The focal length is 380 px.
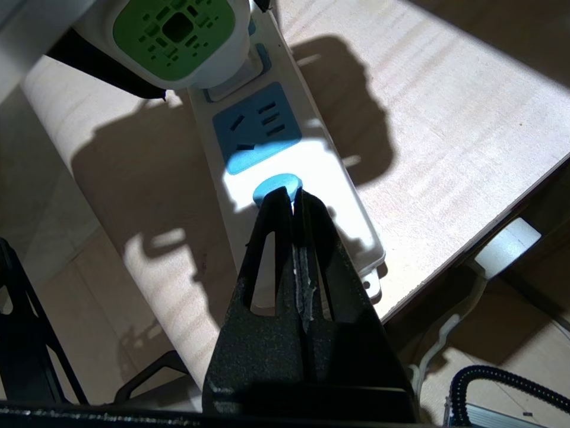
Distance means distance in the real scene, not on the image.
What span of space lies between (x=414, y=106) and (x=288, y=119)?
0.065 metres

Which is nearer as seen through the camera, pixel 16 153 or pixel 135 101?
pixel 135 101

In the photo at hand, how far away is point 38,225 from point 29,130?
1.312ft

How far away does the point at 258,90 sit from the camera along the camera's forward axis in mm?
165

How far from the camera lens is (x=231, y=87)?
0.169m

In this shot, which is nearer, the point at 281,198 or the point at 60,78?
the point at 281,198

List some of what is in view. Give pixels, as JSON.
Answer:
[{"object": "power strip", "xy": [290, 172]}]

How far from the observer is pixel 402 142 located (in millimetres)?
180

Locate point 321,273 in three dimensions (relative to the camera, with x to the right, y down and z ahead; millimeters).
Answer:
(9, 15, 95)

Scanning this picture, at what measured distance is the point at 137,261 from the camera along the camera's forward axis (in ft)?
0.667

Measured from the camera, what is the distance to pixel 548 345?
0.701 m

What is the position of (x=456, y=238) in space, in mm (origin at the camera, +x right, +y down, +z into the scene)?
(71, 10, 164)

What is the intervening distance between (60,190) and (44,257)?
0.756 feet

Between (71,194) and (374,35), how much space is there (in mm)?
1206

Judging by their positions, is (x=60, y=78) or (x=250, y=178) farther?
(x=60, y=78)

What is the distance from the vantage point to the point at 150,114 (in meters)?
0.221

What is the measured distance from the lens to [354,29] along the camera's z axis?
20.1 centimetres

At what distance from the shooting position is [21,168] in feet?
4.034
